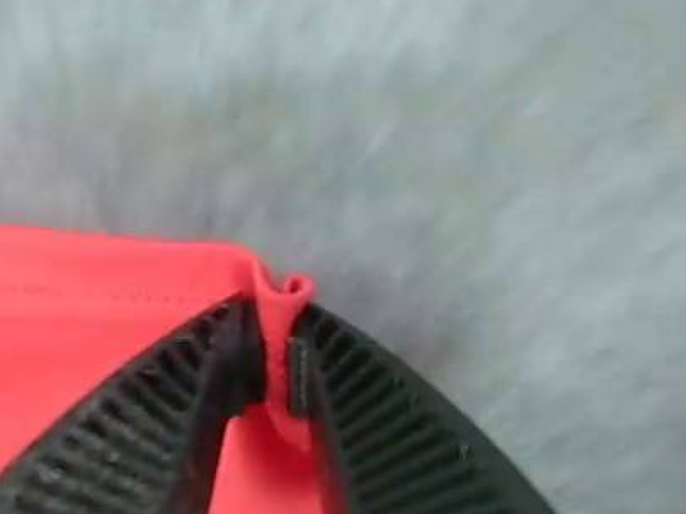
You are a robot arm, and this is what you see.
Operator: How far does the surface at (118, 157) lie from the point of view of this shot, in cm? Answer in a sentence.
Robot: The surface at (118, 157) sits 17.8 centimetres from the camera.
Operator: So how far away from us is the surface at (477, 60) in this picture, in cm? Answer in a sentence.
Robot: The surface at (477, 60) has a depth from the camera of 17.6 centimetres.
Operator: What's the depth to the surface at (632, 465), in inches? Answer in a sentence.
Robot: The range from the camera to the surface at (632, 465) is 8.3 inches.
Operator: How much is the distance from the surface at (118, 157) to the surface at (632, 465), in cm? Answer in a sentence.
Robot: As the crow flies, the surface at (118, 157) to the surface at (632, 465) is 15.4 centimetres.
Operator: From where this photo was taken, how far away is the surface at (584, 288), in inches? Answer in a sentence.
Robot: The surface at (584, 288) has a depth from the camera of 7.7 inches.
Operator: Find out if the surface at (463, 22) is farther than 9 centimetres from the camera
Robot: yes
